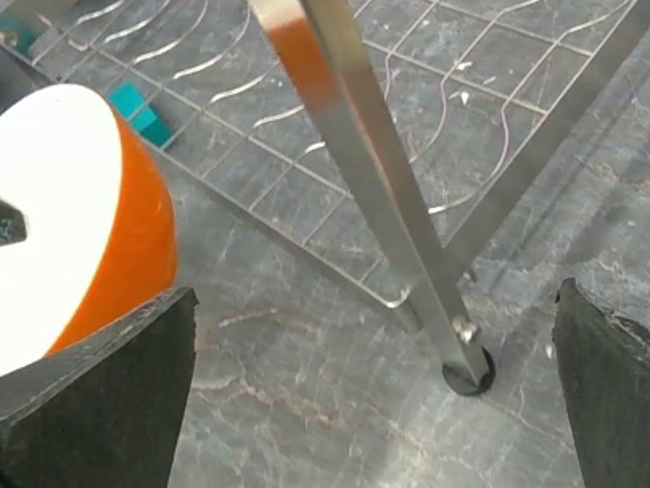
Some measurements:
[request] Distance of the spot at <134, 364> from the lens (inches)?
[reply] Maybe 4.5 in.
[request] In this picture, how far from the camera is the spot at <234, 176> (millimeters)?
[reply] About 424 mm from the camera.
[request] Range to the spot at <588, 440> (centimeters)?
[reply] 12.1 cm from the camera.
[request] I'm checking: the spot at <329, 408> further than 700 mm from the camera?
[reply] Nope
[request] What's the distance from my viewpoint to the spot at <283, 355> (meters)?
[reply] It's roughly 0.354 m from the lens.
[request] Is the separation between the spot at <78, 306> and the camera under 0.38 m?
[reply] Yep
